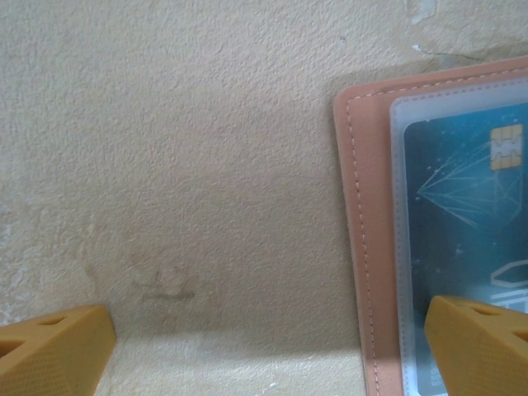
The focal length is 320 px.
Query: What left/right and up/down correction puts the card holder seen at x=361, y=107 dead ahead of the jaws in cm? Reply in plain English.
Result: You point straight at the card holder seen at x=361, y=107 after moving 2.5 cm right and 5.6 cm up.
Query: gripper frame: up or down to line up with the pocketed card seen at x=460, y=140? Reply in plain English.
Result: To aim directly at the pocketed card seen at x=460, y=140, the end effector must shift, in its own frame, up.
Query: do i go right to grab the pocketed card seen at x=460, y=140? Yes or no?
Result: yes
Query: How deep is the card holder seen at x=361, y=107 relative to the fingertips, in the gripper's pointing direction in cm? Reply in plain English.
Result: Measured along the approach axis, the fingertips are short of the card holder seen at x=361, y=107 by 1.5 cm.
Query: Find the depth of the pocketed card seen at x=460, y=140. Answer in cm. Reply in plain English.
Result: The distance between the lens and the pocketed card seen at x=460, y=140 is 8.2 cm.
